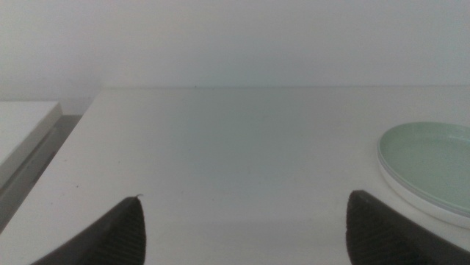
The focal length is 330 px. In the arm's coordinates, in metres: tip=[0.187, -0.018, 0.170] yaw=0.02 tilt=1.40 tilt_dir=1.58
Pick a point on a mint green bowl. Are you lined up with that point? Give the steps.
Mint green bowl: pixel (423, 147)
Where the gripper would land if it went straight down: below the picture
Error right in the picture ≈ 0.252 m
Error up in the picture ≈ 0.279 m
Picture right, in the arm's axes = (cos(yaw), sin(yaw)) = (cos(0.02), sin(0.02)) = (1.000, 0.020)
Picture up, in the arm's axes = (-sin(yaw), cos(yaw)) = (-0.020, 1.000)
Move = error right · picture right + error up · picture up = 0.252 · (1.000, 0.020) + 0.279 · (-0.020, 1.000) = (0.246, 0.284) m
New position = tip + move = (0.187, -0.018) + (0.246, 0.284) = (0.433, 0.266) m
Distance to move = √(0.246² + 0.284²) = 0.376 m
Lined up (within 0.02 m)? 0.376 ≥ 0.02, so no
